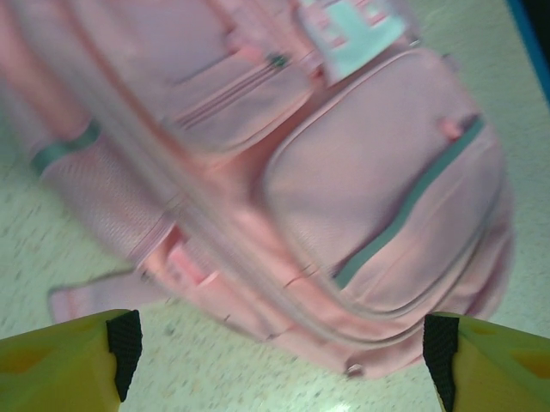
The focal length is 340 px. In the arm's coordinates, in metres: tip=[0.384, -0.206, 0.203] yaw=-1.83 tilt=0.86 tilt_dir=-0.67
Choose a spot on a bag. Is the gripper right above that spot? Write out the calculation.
Bag: pixel (320, 162)
Going straight down, the gripper lands at: (179, 314)
Gap right in the image ≈ 0.070 m
Gap up in the image ≈ 0.100 m
Image right, in the arm's axes = (cos(yaw), sin(yaw)) = (cos(-1.83), sin(-1.83)) = (-0.256, -0.967)
Image up, in the arm's axes = (-sin(yaw), cos(yaw)) = (0.967, -0.256)
Move = gap right × image right + gap up × image up = 0.070 × (-0.256, -0.967) + 0.100 × (0.967, -0.256) = (0.079, -0.093) m
Goal = tip + move = (0.384, -0.206) + (0.079, -0.093) = (0.463, -0.299) m
Length of the move = √(0.079² + (-0.093)²) = 0.122 m
Lined up (within 0.02 m)? 0.122 ≥ 0.02, so no
